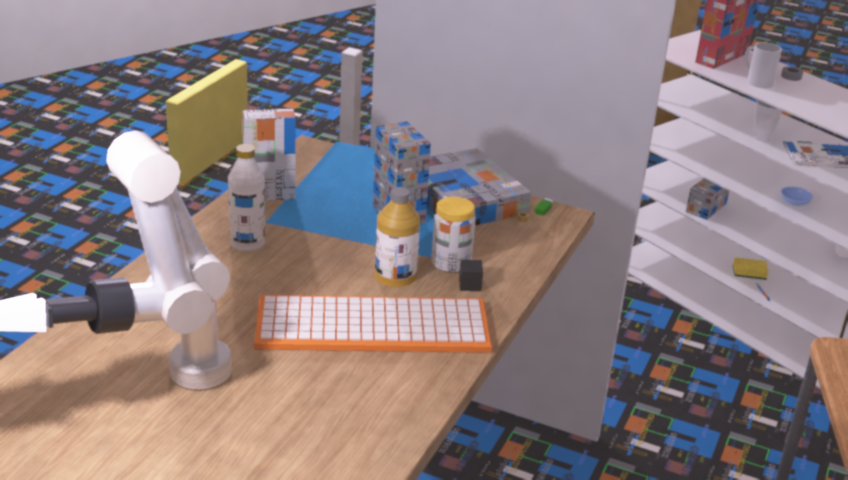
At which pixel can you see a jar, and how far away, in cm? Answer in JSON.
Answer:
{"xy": [453, 233], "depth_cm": 191.5}

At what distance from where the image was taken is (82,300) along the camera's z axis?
1.483 metres

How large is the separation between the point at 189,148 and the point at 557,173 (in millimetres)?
1658

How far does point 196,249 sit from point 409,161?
55.7 cm

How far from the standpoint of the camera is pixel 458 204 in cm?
192.9

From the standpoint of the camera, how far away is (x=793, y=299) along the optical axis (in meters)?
3.207

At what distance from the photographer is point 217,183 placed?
3886 millimetres

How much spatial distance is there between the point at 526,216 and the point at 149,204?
2.759 ft

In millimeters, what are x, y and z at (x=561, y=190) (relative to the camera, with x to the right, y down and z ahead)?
(306, -110, 2588)

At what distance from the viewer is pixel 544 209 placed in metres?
2.140

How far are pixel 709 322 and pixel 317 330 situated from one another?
185.9 centimetres

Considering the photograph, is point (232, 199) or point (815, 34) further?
point (815, 34)

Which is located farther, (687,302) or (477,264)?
(687,302)

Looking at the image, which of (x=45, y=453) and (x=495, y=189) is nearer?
(x=45, y=453)

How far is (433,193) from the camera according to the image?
2120 mm

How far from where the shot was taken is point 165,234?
1.498 metres

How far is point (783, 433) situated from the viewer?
9.627ft

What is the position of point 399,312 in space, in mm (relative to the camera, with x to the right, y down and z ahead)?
(-38, 113, 1823)

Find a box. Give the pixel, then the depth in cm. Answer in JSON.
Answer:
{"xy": [401, 165], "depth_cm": 201.0}
